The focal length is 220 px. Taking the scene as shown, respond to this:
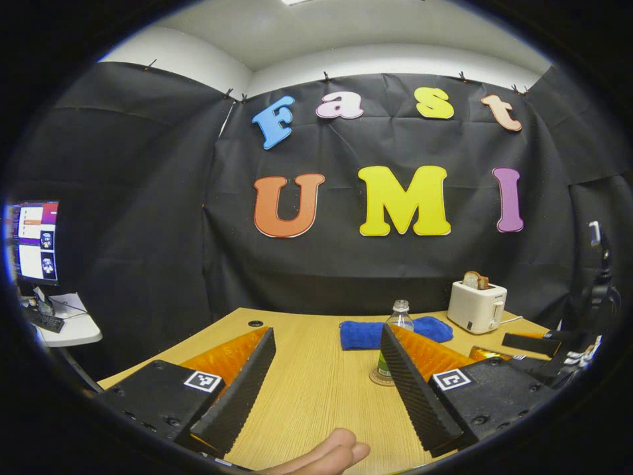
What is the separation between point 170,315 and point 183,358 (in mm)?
418

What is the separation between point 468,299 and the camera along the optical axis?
500mm

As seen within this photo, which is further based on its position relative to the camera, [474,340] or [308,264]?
[308,264]

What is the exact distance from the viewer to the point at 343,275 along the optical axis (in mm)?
715

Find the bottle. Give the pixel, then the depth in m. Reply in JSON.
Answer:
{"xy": [398, 318], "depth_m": 0.331}

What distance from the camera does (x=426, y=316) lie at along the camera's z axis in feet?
1.98

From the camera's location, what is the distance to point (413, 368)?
77mm

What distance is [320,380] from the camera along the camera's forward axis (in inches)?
13.12

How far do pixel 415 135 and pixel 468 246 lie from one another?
51.5 centimetres

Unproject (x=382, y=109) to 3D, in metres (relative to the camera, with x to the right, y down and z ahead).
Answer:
(0.275, -0.623, 0.721)

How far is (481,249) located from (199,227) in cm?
113.7

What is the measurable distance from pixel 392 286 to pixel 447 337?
0.28 metres

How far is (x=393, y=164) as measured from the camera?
69.2 centimetres

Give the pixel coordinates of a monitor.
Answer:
(34, 241)

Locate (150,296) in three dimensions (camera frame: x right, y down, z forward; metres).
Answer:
(-0.647, 0.250, 0.606)

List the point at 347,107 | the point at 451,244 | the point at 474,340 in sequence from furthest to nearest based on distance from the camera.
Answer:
the point at 347,107 > the point at 451,244 > the point at 474,340

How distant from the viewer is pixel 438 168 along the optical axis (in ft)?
2.10

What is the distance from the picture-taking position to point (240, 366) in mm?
87

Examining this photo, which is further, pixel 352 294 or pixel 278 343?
pixel 352 294
